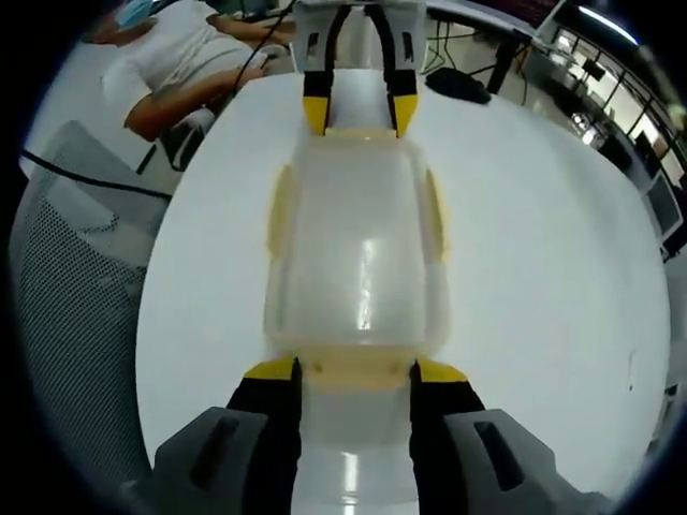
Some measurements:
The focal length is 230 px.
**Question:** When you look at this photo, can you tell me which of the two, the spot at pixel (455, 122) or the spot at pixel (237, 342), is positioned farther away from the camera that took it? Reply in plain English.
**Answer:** It would be the spot at pixel (455, 122).

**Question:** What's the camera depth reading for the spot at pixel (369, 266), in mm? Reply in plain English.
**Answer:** About 142 millimeters.

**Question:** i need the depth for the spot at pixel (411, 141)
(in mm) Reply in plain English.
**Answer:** It's about 187 millimeters away.

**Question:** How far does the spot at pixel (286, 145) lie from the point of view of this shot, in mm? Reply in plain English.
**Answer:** Maybe 184 millimeters.

